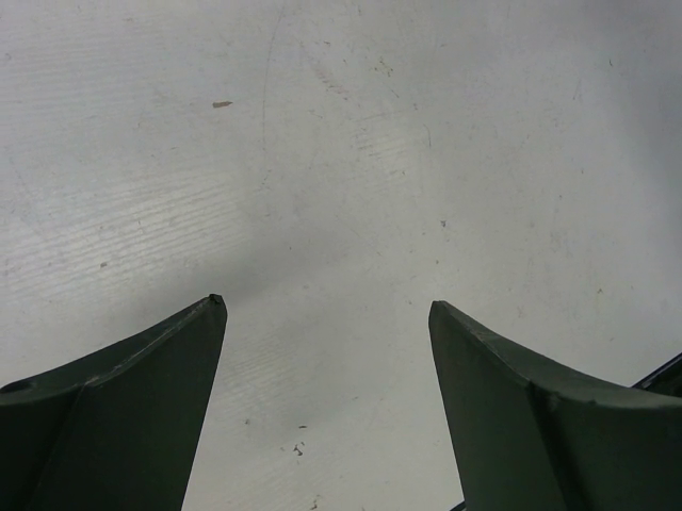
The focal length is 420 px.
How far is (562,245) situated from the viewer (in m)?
0.380

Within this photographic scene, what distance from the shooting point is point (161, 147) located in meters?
0.256

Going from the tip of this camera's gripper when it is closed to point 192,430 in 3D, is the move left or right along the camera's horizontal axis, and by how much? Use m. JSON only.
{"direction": "left", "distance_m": 0.037}

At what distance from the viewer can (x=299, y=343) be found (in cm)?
28.8

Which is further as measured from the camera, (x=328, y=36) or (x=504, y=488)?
(x=328, y=36)

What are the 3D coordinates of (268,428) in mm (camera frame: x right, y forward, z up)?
(-47, 280, -113)

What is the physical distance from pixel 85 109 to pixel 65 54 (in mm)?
32

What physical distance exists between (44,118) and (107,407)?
0.741 feet

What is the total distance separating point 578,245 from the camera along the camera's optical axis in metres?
0.387

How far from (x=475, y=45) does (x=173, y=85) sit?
243mm

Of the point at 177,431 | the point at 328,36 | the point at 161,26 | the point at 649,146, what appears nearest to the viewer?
the point at 177,431

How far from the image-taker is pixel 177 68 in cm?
25.9

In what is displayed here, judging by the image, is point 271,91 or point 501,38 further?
point 501,38

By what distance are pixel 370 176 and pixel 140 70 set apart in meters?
0.163

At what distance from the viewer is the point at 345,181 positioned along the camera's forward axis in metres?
0.301

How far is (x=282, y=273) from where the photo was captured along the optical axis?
28.4 centimetres

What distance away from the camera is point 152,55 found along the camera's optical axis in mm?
254

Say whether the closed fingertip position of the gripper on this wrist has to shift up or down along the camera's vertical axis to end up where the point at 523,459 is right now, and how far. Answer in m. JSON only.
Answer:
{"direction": "down", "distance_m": 0.018}

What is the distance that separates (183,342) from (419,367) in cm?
24.3

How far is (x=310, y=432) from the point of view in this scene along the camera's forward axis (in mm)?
291

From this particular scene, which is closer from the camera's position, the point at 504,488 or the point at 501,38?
the point at 504,488

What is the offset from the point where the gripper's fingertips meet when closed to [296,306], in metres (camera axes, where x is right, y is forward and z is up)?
(-0.024, 0.138, -0.014)

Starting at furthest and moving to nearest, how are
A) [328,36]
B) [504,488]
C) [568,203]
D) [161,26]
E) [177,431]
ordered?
[568,203] → [328,36] → [161,26] → [177,431] → [504,488]

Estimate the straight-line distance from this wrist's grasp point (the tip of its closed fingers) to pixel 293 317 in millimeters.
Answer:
141

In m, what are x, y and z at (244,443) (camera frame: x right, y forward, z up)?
(-0.062, 0.274, -0.121)

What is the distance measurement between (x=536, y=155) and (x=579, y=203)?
6.6 centimetres

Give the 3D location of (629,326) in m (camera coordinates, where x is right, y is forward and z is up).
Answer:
(0.290, 0.414, -0.066)
